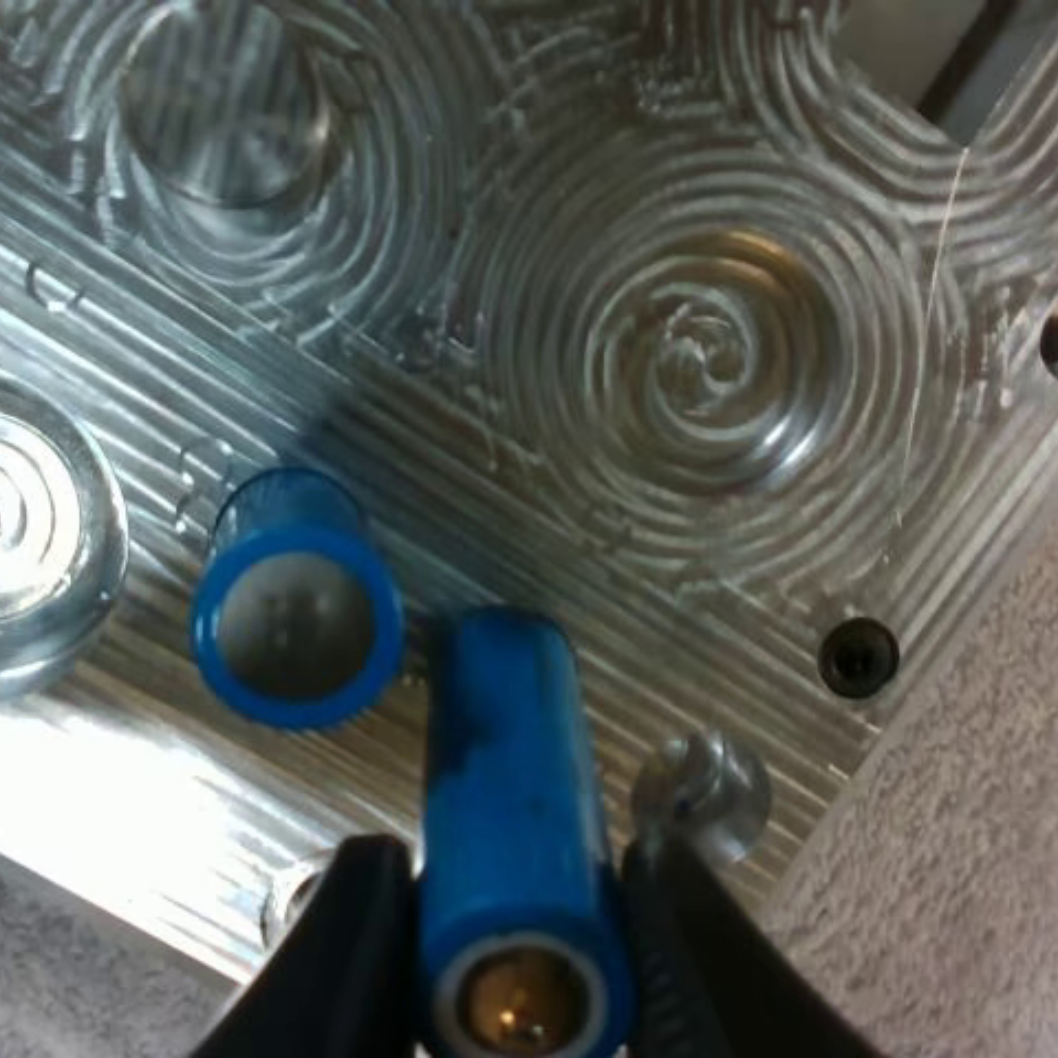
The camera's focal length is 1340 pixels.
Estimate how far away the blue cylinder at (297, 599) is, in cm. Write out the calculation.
True size ≈ 1.7 cm
Endpoints: (195, 599), (397, 599)
Size in pixels = 397 - 195 = 202 px
Depth = focal length * true size / size in pixels = 1340 * 1.7 / 202 = 11.3 cm
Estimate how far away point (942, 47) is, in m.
0.16
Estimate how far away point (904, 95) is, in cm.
15.7
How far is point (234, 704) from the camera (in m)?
0.11
